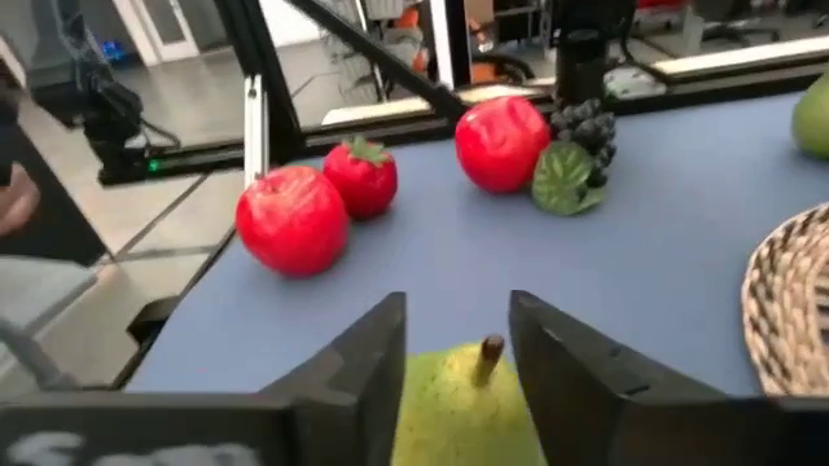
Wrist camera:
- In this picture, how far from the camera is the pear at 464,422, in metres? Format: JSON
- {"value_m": 0.109}
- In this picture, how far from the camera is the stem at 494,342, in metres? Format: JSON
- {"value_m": 0.104}
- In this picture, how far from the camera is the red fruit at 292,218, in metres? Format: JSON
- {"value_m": 0.288}
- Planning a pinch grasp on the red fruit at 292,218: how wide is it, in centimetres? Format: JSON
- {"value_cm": 7.9}
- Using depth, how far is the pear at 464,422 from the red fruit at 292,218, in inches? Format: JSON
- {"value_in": 8.3}
